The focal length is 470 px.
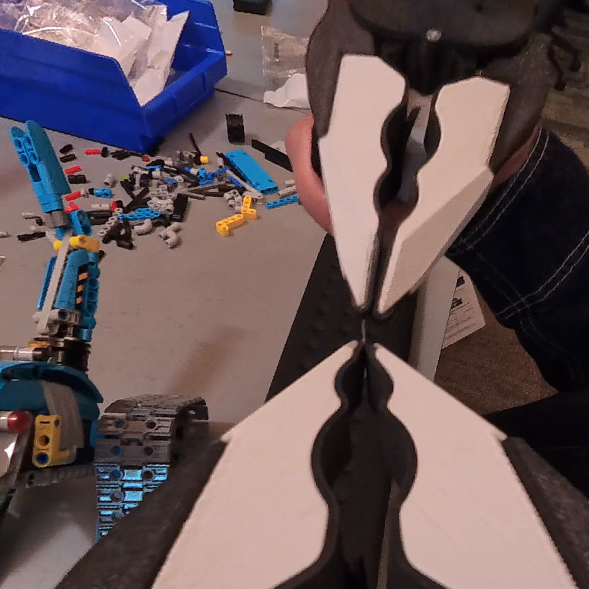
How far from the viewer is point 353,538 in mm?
262

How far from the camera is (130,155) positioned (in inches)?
24.93

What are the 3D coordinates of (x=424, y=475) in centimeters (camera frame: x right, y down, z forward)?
(2.4, 3.3, 7.9)

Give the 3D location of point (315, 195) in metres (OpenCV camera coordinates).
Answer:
(0.012, -0.040, 0.222)

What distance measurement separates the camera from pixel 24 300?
454 mm

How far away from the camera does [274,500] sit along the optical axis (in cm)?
7.7

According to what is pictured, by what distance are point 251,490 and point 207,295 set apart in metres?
0.388

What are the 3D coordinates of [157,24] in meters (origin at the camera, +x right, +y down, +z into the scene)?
(-0.158, -0.320, 0.716)

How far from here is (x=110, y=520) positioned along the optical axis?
0.854 feet

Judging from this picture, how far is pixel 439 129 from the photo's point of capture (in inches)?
6.90

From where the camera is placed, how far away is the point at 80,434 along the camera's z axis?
0.253m

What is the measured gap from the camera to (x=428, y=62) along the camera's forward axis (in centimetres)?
19.9

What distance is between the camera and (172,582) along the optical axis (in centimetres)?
6.5
